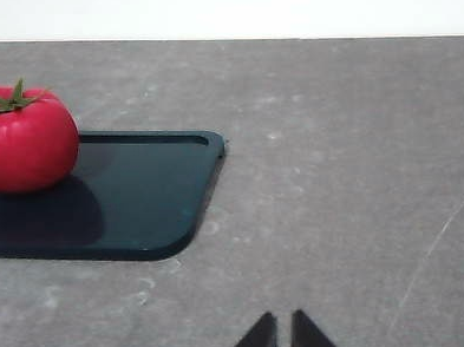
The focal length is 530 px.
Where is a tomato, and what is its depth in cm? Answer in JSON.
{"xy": [15, 139], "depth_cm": 35.1}
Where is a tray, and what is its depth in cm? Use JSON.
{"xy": [148, 191], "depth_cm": 38.6}
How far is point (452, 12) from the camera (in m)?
0.670
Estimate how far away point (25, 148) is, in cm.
35.4
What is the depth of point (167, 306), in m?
0.293
